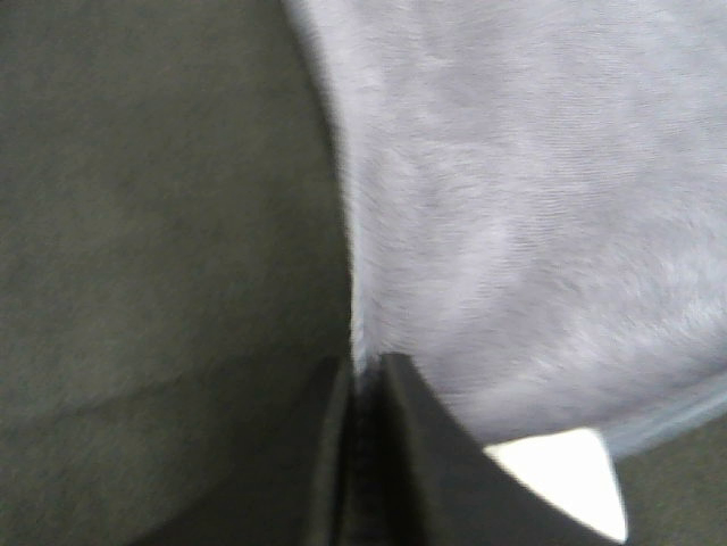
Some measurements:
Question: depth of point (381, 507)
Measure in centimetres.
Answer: Around 11.7 cm.

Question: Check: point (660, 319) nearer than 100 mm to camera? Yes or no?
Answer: No

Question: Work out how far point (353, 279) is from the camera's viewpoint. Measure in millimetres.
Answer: Approximately 172 mm.

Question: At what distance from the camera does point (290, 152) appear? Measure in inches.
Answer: Depth: 7.7 in.

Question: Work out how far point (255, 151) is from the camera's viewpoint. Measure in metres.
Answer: About 0.193 m from the camera.

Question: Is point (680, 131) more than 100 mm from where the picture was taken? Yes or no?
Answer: Yes

